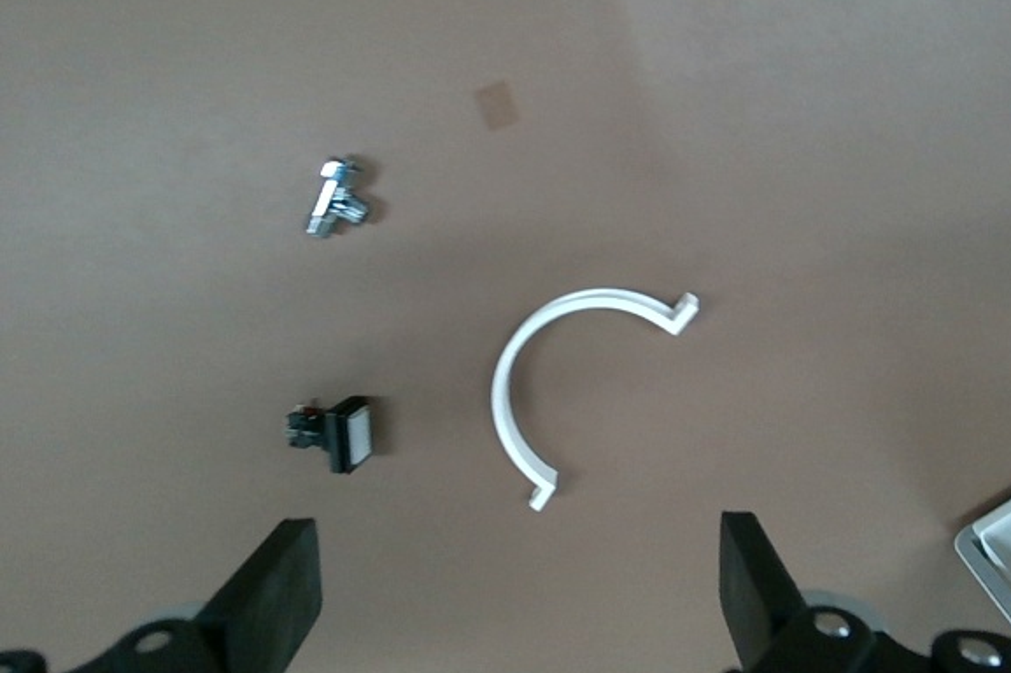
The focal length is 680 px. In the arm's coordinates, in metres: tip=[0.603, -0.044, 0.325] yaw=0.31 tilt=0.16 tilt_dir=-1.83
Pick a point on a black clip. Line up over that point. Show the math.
Black clip: pixel (333, 433)
Going straight down, the gripper lands at: (592, 255)
Offset right in the image ≈ -0.190 m
Offset up in the image ≈ -0.125 m
Image right, in the arm's axes = (cos(yaw), sin(yaw)) = (cos(0.31), sin(0.31)) = (0.952, 0.305)
Image up, in the arm's axes = (-sin(yaw), cos(yaw)) = (-0.305, 0.952)
Move = offset right · image right + offset up · image up = -0.190 · (0.952, 0.305) + (-0.125) · (-0.305, 0.952) = (-0.143, -0.177) m
Target = tip + move = (0.603, -0.044) + (-0.143, -0.177) = (0.460, -0.221) m
Distance to move = √((-0.143)² + (-0.177)²) = 0.228 m
Lined up already (within 0.02 m)? 0.228 ≥ 0.02, so no
